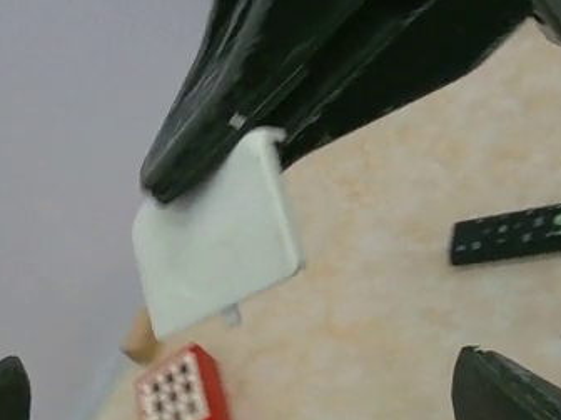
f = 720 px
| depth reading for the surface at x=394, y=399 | 19 inches |
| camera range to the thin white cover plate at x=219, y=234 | 6 inches |
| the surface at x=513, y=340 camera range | 18 inches |
